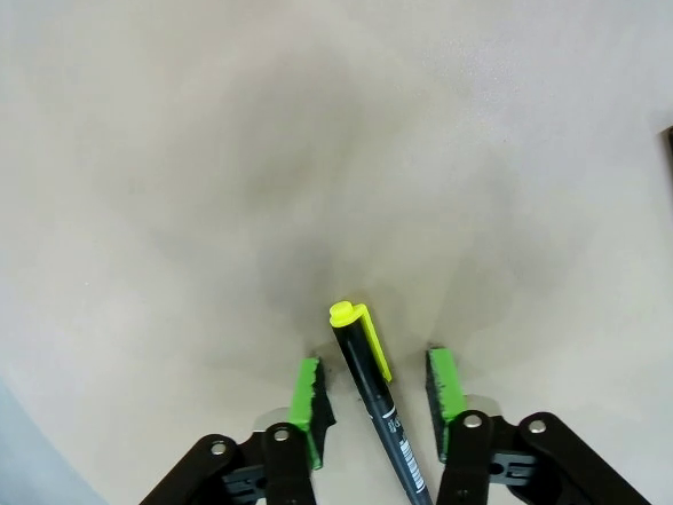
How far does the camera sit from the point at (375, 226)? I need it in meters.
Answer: Approximately 0.140 m.
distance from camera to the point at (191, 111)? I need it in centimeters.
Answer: Somewhere near 13.3 cm.
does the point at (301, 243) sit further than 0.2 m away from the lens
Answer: no
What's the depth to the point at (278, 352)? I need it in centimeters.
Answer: That's 15.9 cm.
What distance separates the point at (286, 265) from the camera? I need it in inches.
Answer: About 5.8 in from the camera.
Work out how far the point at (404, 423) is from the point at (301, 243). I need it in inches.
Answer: roughly 3.5 in
